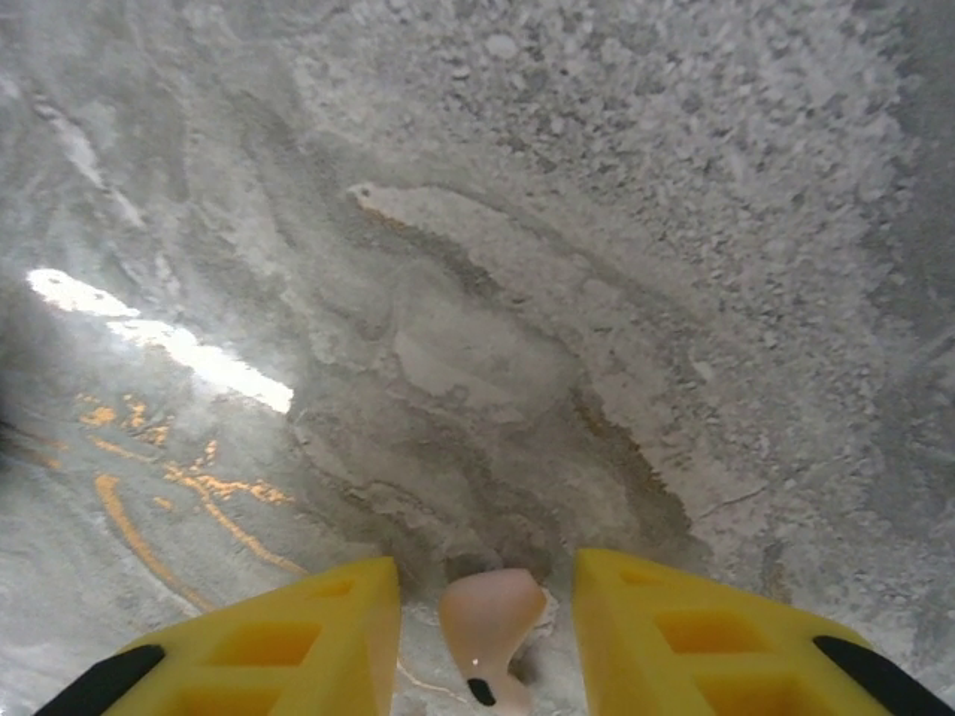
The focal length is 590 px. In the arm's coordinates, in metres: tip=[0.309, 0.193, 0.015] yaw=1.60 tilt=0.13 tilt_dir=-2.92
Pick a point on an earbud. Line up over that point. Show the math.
Earbud: pixel (488, 610)
Where the gripper would land: (486, 578)
Offset right in the image ≈ 0.000 m
Offset up in the image ≈ 0.000 m
Image right, in the arm's axes = (cos(yaw), sin(yaw)) = (cos(1.60), sin(1.60)) = (-0.029, 1.000)
Image up, in the arm's axes = (-sin(yaw), cos(yaw)) = (-1.000, -0.029)
Move = offset right × image right + offset up × image up = 0.000 × (-0.029, 1.000) + 0.000 × (-1.000, -0.029) = (0.000, 0.000) m
Goal = tip + move = (0.309, 0.193) + (0.000, 0.000) = (0.309, 0.193) m
Length of the move = √(0.000² + 0.000²) = 0.000 m
Already lined up (within 0.02 m)? 0.000 < 0.02, so yes
